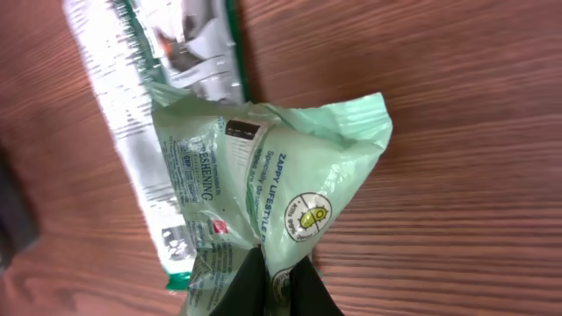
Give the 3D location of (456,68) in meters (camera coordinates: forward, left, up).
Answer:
(0.134, -0.084, 0.042)

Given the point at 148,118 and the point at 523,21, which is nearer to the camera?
the point at 523,21

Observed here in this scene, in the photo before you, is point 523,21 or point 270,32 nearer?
point 523,21

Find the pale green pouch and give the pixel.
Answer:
(273, 167)

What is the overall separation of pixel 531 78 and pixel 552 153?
0.119 ft

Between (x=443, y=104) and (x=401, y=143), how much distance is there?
1.08 inches

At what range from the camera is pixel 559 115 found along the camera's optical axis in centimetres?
12.5

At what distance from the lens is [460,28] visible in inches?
5.05

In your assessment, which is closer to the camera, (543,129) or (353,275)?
(543,129)

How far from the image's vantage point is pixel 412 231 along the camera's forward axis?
16.8 cm

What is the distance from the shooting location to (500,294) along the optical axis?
160 mm

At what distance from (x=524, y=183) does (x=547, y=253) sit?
0.04 meters

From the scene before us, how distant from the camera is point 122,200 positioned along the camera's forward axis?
272 millimetres

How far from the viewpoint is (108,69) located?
0.20 m

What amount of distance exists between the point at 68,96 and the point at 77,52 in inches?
1.82

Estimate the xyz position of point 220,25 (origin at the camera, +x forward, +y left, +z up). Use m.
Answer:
(0.159, 0.032, 0.074)

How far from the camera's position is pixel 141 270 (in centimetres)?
30.0

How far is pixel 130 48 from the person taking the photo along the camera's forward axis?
190 millimetres
